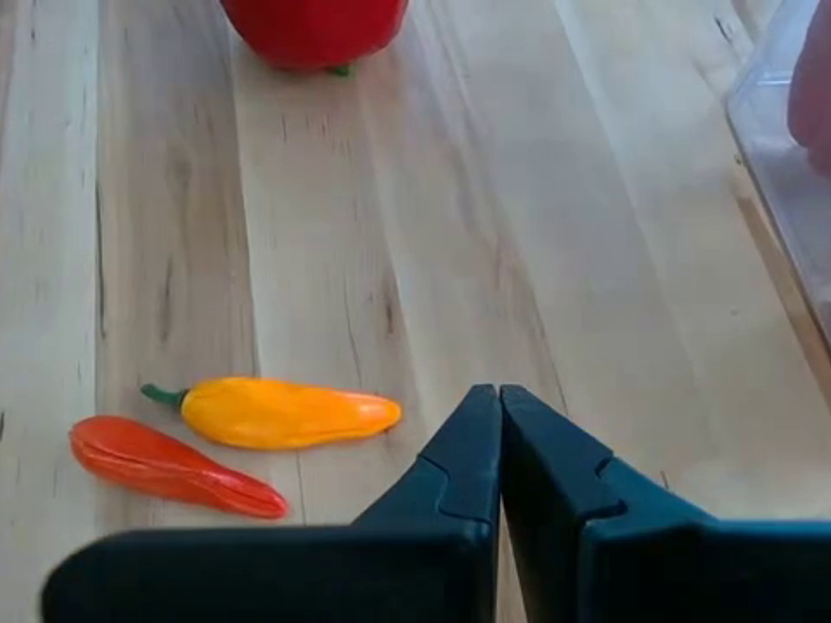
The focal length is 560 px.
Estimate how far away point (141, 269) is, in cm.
16.8
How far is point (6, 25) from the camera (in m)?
0.192
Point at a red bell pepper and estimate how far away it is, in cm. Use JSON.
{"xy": [307, 33], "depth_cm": 17.8}
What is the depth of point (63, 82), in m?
0.187
